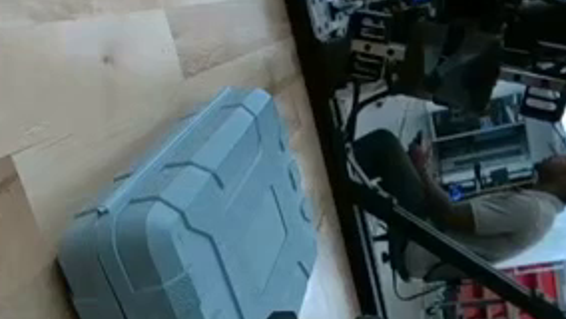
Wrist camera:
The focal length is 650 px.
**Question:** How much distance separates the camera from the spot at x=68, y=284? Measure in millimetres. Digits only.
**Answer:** 248

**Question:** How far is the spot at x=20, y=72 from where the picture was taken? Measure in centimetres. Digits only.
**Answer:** 25.0

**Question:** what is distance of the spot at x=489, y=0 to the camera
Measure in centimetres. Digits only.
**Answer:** 52.3

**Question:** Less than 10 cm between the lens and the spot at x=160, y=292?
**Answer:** no

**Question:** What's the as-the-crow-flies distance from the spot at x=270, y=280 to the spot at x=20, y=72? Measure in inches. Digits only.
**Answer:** 5.9

